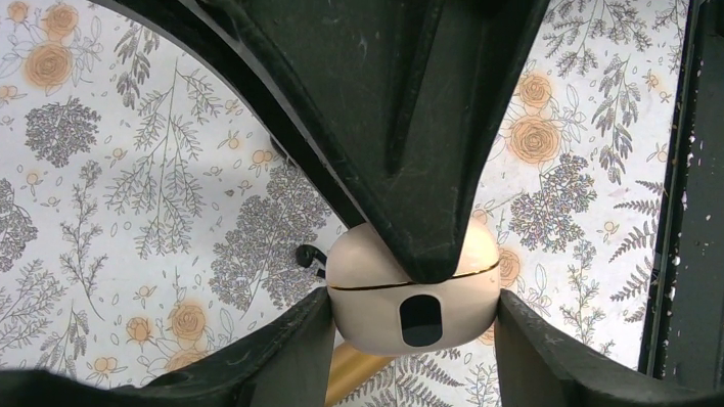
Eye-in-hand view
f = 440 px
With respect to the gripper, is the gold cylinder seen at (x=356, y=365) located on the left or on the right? left
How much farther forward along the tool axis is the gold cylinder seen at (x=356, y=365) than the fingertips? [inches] 2.1 in
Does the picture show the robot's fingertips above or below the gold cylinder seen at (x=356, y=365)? above
